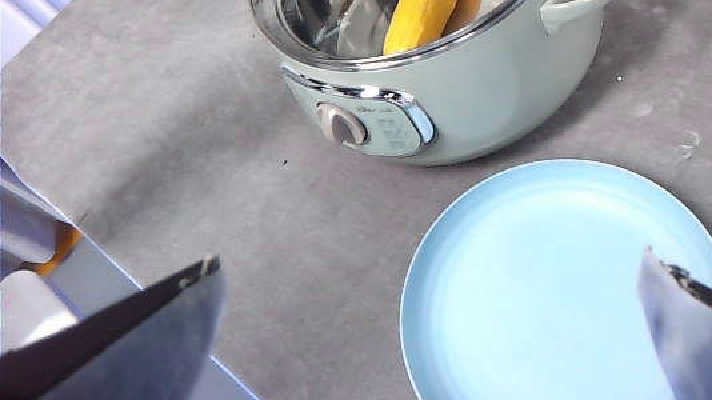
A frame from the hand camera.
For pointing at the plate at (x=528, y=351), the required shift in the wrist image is down.
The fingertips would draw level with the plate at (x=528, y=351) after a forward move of nineteen centimetres.
